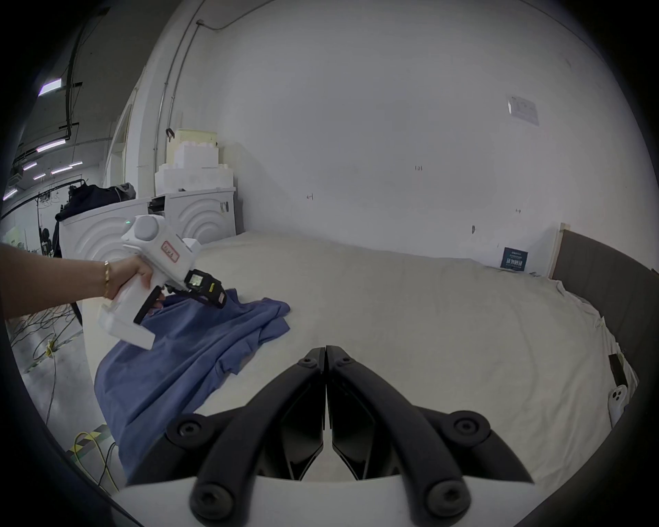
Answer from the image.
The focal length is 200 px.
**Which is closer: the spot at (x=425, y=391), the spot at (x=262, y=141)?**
The spot at (x=425, y=391)

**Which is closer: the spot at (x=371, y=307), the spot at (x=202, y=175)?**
The spot at (x=371, y=307)

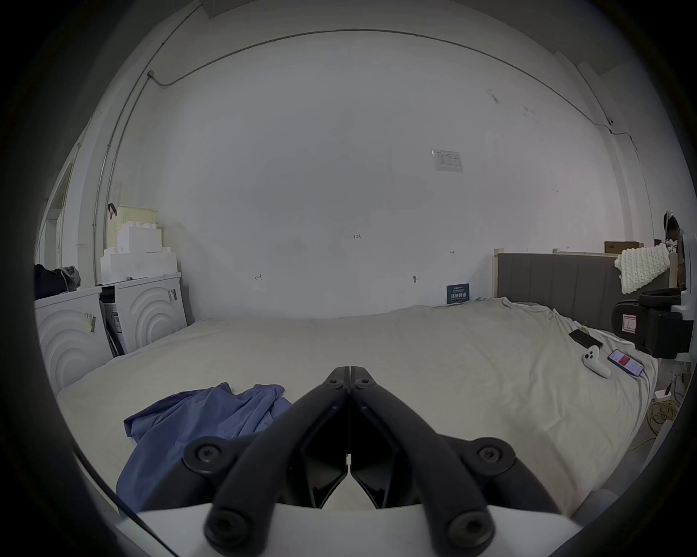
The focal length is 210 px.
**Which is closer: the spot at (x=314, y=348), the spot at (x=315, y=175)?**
The spot at (x=314, y=348)

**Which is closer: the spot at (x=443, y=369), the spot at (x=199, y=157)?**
The spot at (x=443, y=369)

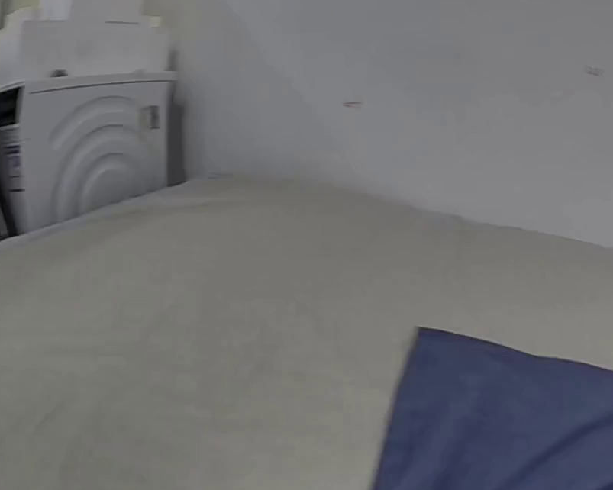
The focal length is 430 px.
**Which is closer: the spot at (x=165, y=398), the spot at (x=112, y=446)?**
The spot at (x=112, y=446)

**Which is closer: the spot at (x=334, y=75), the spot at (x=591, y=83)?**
The spot at (x=591, y=83)

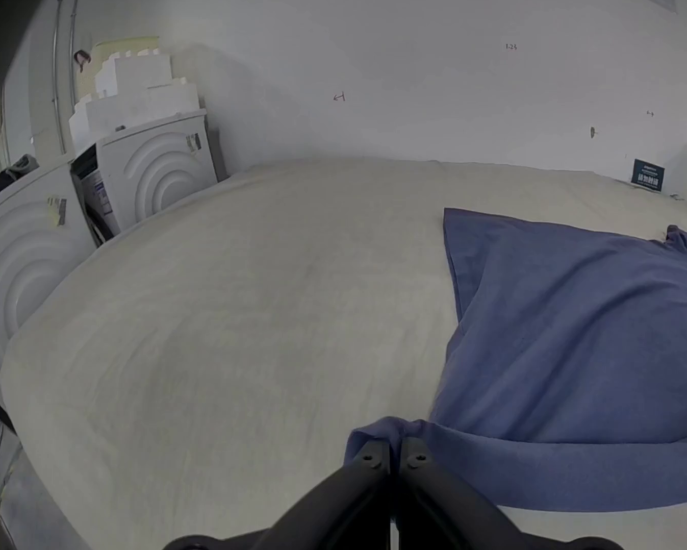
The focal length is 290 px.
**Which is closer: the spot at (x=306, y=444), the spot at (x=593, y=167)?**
The spot at (x=306, y=444)

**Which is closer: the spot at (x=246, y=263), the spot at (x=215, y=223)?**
The spot at (x=246, y=263)

